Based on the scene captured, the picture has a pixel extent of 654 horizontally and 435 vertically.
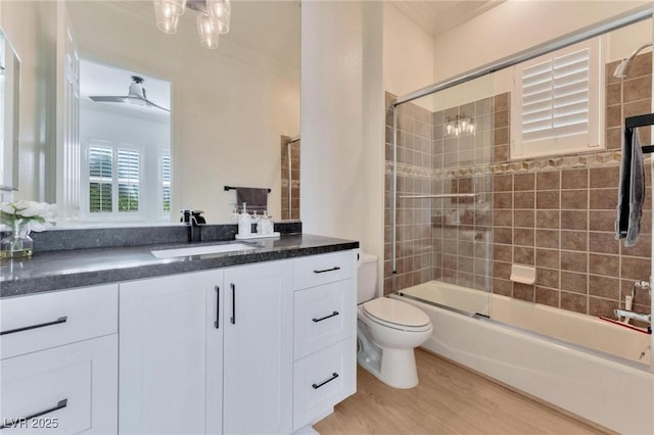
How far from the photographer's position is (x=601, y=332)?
1.87 m

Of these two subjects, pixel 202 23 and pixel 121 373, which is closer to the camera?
pixel 121 373

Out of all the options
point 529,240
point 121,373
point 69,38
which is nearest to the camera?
point 121,373

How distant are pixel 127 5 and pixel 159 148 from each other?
2.24 ft

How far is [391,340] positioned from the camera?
1680 millimetres

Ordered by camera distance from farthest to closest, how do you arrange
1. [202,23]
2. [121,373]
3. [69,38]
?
1. [202,23]
2. [69,38]
3. [121,373]

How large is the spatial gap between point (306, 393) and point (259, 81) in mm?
1749

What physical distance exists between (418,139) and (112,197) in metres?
2.29

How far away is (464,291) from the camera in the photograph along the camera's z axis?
2322 mm

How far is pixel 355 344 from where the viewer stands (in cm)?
148

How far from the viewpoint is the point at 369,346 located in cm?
195

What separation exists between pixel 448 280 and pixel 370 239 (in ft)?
2.61

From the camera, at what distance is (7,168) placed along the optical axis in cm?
106

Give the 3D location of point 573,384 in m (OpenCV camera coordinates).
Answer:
(1.28, 0.87, 1.47)

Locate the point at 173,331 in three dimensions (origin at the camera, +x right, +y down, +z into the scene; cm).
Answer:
(-51, 37, 93)

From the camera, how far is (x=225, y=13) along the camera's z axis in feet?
4.90

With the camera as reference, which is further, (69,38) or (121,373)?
(69,38)

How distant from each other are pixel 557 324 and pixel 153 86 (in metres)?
3.02

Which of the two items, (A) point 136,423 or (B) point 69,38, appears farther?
(B) point 69,38

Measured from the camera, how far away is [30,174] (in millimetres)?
1147

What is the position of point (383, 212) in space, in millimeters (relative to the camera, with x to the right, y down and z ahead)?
(478, -39, 2377)

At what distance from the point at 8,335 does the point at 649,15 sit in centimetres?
270

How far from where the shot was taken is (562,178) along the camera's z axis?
6.89 feet
